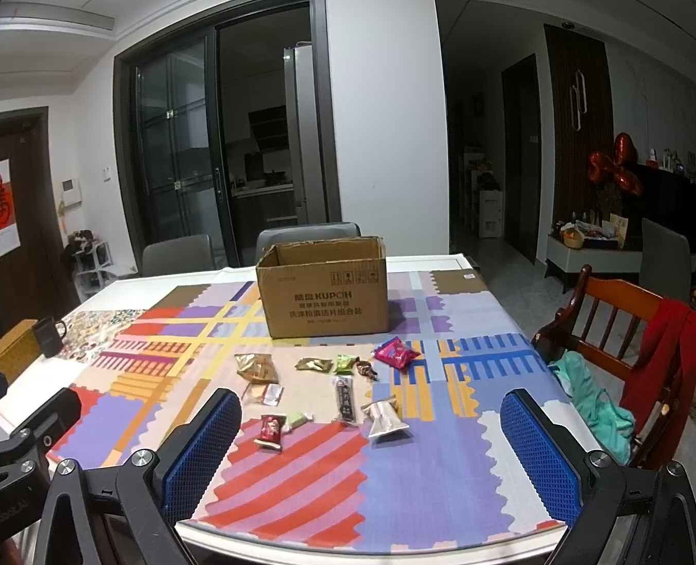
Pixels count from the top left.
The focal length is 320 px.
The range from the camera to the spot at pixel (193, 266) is 1.173 m.
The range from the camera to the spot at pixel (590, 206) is 2.107 m.
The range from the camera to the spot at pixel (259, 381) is 0.473 m.
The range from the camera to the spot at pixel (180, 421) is 0.404 m.
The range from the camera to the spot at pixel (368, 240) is 0.665 m.
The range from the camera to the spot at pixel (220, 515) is 0.259 m.
